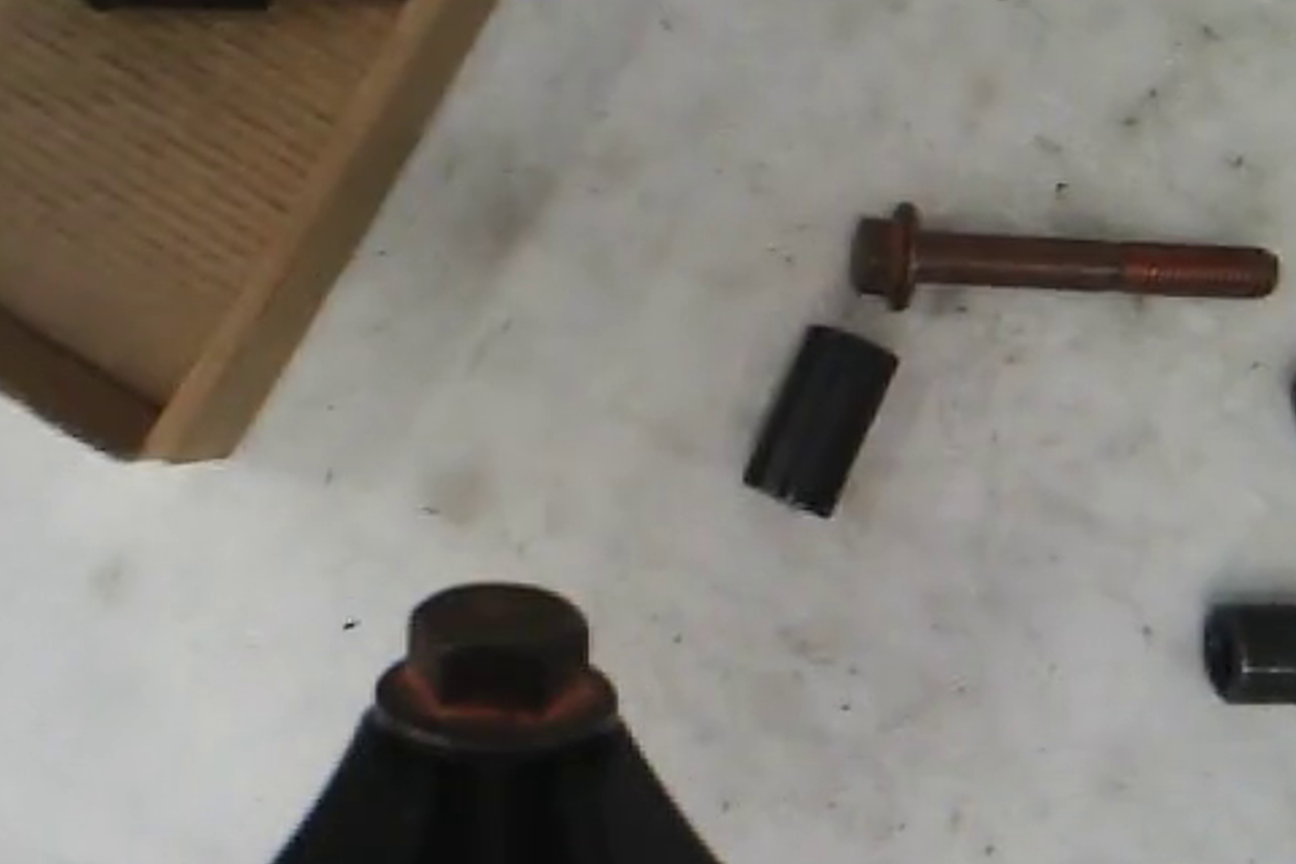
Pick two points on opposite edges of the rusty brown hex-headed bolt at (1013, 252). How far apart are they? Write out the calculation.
Real size ≈ 6.7 cm
Endpoints: (851, 258), (1231, 246)
Apparent size = √((1231 - 851)² + (258 - 246)²) = 380 px
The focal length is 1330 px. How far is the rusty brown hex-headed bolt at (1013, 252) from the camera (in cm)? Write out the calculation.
Depth = focal length · real size / apparent size = 1330 · 6.7 / 380 = 23.4 cm
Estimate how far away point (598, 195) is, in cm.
26.7
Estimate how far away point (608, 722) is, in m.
0.110
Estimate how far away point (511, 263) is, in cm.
27.0
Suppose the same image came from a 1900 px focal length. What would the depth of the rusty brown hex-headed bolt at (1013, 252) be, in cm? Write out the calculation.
Depth = focal length · real size / apparent size = 1900 · 6.7 / 380 = 33.5 cm
